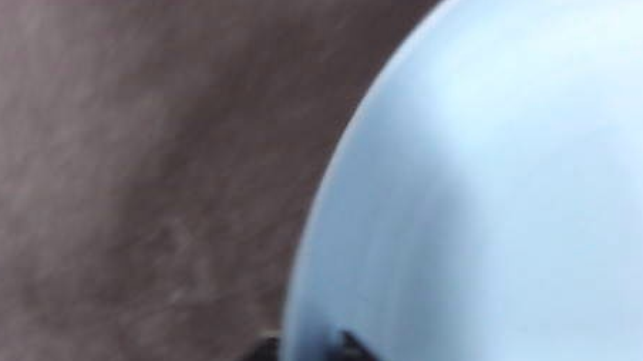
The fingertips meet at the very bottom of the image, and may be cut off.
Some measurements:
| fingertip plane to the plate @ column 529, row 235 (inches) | 1.3 |
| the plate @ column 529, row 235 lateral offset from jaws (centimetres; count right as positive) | +5.4 |
